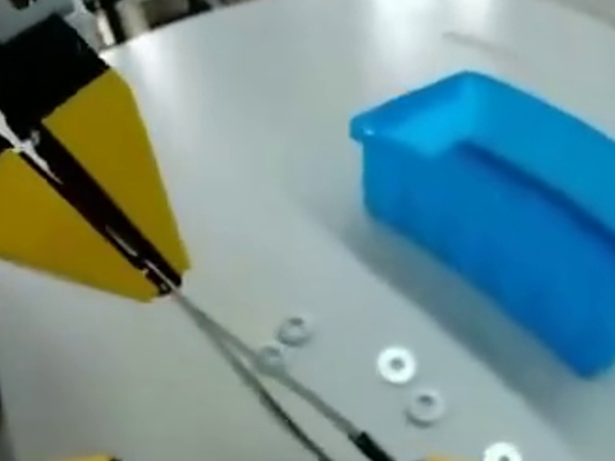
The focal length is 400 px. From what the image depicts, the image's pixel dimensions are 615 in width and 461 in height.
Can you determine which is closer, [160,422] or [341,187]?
[160,422]

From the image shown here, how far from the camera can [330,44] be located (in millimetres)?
447

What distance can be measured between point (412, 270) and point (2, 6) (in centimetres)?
19.4

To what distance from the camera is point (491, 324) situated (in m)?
0.167

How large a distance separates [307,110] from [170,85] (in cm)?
18.4

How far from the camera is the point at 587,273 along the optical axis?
12.1 centimetres

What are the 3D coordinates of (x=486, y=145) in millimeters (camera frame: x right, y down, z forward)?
(124, -60, 252)

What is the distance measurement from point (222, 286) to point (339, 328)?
0.207 ft

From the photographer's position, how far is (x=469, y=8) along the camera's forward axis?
58.4 cm

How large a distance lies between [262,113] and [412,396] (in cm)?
25.6

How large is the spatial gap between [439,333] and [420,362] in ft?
0.056

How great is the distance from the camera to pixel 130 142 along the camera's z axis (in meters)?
0.076

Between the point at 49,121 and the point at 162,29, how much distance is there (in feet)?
2.328

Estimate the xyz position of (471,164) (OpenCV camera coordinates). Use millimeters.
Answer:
(108, -45, 246)

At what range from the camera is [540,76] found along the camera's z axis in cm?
36.5

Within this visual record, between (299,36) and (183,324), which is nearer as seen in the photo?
(183,324)

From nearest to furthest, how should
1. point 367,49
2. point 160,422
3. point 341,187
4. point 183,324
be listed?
point 160,422 < point 183,324 < point 341,187 < point 367,49

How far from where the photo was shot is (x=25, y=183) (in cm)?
6.3

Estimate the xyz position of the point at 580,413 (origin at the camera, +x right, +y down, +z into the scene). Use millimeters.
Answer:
(121, 74, 130)

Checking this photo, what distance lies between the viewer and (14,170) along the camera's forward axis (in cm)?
6.1

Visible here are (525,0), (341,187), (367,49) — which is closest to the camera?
(341,187)

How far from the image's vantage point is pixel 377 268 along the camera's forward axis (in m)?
0.197

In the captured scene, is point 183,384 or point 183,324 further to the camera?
point 183,324
